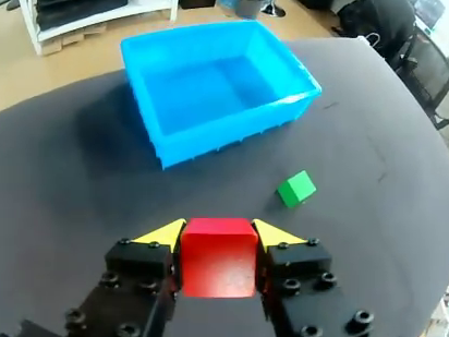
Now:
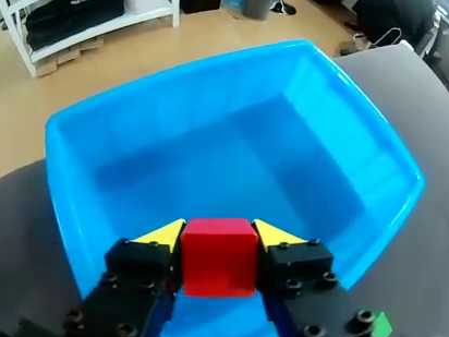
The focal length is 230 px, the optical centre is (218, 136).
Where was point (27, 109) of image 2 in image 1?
[32, 83]
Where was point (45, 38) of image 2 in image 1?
[53, 20]
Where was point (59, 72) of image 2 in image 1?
[63, 52]
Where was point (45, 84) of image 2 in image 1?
[49, 62]
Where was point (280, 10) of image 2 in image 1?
[271, 12]
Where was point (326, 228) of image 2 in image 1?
hidden
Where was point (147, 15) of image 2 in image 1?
[148, 7]
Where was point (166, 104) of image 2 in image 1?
[178, 44]
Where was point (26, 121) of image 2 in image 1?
[30, 93]
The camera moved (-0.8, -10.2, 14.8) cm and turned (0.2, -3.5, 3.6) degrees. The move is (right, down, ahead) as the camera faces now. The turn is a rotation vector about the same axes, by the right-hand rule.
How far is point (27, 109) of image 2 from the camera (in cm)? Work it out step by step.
In image 1: (32, 83)
Lens distortion: too large to triangulate
Estimated depth ≈ 101.0 cm
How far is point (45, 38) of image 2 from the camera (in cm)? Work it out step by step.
In image 1: (53, 20)
Lens distortion: too large to triangulate
Estimated depth ≈ 105.9 cm
